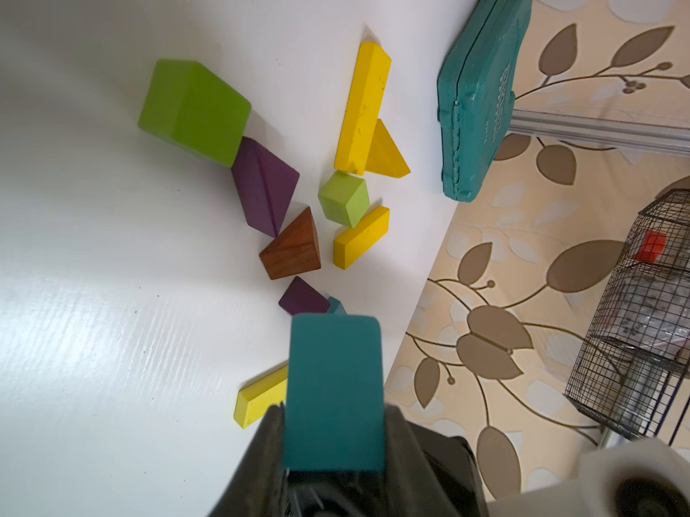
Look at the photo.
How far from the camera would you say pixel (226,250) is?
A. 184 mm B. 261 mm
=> A
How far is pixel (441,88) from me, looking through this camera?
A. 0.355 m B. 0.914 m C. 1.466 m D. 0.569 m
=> A
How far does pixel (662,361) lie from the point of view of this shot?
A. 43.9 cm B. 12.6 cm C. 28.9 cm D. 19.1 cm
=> A
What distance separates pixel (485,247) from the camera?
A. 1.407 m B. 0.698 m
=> B
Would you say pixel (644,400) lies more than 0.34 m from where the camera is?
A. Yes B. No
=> A
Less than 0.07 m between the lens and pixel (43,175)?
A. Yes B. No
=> B
